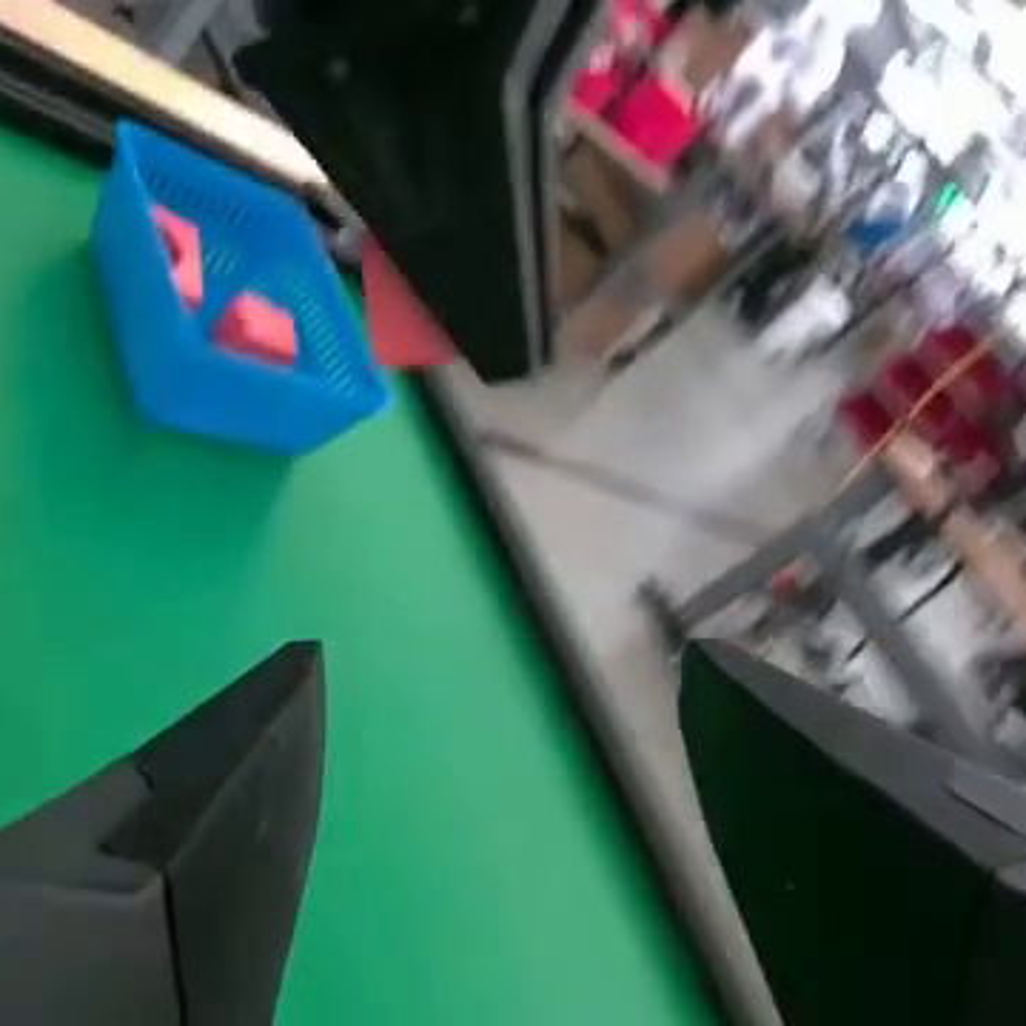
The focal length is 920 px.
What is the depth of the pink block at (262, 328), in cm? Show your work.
Real size: about 3.6 cm
Endpoints: (222, 315), (295, 339)
Size in pixels = sqrt((295 - 222)^2 + (339 - 315)^2) = 77 px
Distance = focal length * real size / size in pixels = 920 * 3.6 / 77 = 43.0 cm
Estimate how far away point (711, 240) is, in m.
2.885
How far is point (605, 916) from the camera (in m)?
0.388
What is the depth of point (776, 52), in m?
2.772
